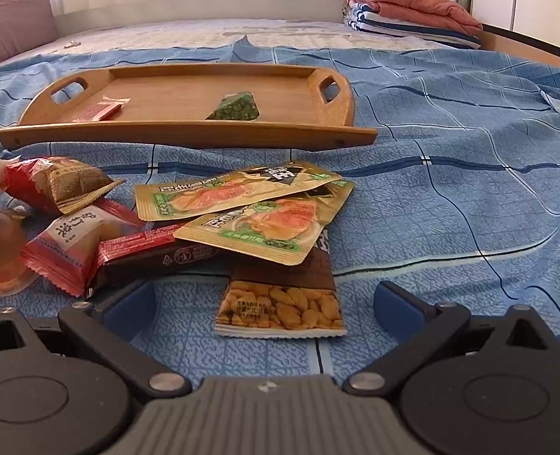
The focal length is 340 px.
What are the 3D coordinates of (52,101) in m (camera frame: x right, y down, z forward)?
(-0.270, -0.144, 0.322)

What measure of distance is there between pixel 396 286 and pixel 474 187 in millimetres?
174

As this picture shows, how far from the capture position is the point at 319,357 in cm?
13.1

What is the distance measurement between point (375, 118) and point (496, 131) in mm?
141

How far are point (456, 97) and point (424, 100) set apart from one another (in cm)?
8.4

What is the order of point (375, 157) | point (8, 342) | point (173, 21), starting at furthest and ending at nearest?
1. point (173, 21)
2. point (375, 157)
3. point (8, 342)

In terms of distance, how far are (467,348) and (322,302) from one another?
0.255 feet

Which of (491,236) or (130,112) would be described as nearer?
(491,236)

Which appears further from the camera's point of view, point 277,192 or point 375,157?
point 375,157

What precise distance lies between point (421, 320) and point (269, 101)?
32.9 cm

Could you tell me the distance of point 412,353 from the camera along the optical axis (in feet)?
0.221

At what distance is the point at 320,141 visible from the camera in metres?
0.272

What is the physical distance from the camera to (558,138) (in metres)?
0.364

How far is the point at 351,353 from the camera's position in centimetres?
13.3

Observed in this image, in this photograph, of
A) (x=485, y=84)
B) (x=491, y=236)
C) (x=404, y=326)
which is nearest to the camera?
(x=404, y=326)

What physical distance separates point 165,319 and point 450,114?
0.408 meters

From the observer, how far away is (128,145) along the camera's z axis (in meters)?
0.247

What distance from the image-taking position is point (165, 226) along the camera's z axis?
0.188 m

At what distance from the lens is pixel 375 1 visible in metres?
1.068

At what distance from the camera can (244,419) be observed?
50 mm

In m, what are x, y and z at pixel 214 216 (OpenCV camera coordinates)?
(-0.035, -0.006, 0.183)

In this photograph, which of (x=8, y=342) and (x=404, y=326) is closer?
(x=8, y=342)

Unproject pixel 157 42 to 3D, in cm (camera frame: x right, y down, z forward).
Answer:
(-34.8, -52.6, 83.6)
